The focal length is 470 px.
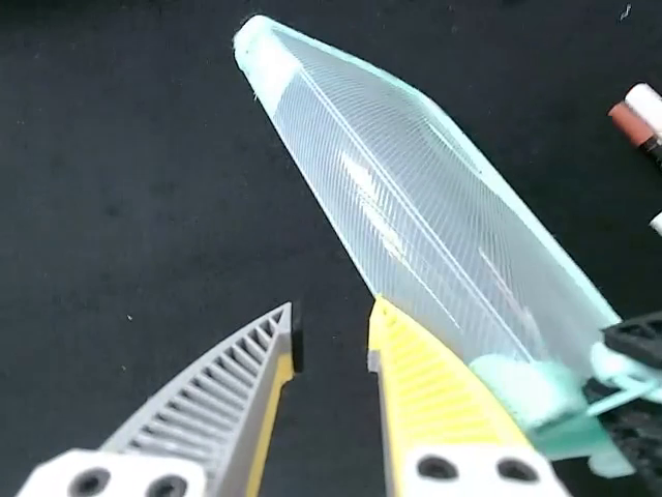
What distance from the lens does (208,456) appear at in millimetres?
78

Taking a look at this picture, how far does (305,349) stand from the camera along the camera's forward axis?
10.14 inches

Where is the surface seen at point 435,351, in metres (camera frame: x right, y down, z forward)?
(0.025, 0.023, 0.101)

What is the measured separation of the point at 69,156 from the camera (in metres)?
0.308

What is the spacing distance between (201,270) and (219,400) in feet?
0.626

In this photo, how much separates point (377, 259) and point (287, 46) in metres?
0.100

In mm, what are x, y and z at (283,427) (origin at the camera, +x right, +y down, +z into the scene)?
(-19, 98, 249)

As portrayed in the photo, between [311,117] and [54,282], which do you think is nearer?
[311,117]

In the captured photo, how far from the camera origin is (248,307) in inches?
10.50

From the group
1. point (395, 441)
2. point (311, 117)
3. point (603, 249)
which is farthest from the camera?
point (603, 249)

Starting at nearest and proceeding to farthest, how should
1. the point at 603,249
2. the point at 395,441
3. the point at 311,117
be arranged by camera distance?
the point at 395,441, the point at 311,117, the point at 603,249

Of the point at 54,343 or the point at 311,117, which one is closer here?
the point at 311,117

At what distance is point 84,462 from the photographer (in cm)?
7.3

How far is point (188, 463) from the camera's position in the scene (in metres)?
0.072

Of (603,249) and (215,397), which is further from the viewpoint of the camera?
(603,249)

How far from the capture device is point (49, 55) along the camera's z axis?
0.333 m

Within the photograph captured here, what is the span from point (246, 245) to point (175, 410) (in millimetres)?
190

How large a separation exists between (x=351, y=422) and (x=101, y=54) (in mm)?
292

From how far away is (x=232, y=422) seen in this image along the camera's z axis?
0.283ft

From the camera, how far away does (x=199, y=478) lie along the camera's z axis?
69 mm

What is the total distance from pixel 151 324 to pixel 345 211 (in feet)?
0.572

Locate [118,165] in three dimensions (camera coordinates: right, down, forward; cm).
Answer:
(-12.9, -4.9, 30.2)

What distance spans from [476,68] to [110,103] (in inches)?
9.45
